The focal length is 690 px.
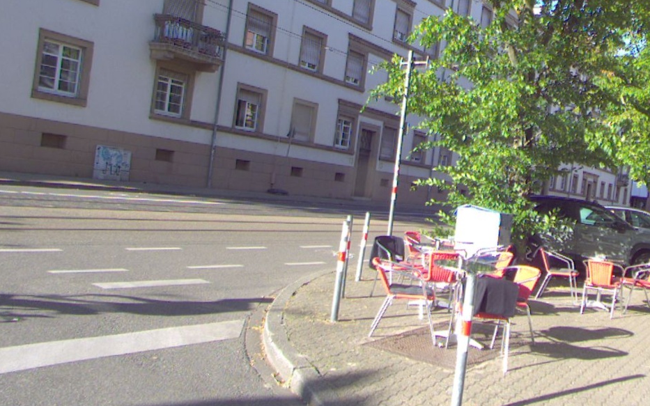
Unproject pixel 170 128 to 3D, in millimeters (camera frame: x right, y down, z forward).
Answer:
(-5569, -2650, 26740)

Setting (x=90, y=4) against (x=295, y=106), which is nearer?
(x=90, y=4)

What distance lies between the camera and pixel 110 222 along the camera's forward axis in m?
13.9

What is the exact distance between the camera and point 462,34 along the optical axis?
10309 mm

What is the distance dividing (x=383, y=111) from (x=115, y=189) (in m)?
18.1

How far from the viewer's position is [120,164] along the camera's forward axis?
24856mm

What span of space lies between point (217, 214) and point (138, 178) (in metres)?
8.50

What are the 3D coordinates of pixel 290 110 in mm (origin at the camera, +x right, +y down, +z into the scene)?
(-1447, -4025, 31722)

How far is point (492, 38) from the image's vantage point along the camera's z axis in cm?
1054

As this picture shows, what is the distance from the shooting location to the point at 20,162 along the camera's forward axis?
22.6 meters

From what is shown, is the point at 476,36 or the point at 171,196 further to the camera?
the point at 171,196

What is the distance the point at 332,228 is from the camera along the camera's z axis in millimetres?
18604

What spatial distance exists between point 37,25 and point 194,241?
1305 centimetres

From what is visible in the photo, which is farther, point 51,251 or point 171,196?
point 171,196

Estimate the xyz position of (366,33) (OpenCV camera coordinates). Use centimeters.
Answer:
(222, -842, 3554)

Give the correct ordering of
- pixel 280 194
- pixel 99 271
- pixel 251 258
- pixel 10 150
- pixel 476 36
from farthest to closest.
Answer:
pixel 280 194
pixel 10 150
pixel 251 258
pixel 476 36
pixel 99 271

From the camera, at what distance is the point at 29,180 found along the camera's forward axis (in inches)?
838

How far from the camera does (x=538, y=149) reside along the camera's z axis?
1174cm

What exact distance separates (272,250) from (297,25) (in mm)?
20231

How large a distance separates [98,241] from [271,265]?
2590 millimetres

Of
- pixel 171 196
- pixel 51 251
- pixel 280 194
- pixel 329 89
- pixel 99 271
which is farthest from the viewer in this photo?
pixel 329 89

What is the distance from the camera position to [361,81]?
118 feet

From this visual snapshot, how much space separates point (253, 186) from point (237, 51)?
556cm
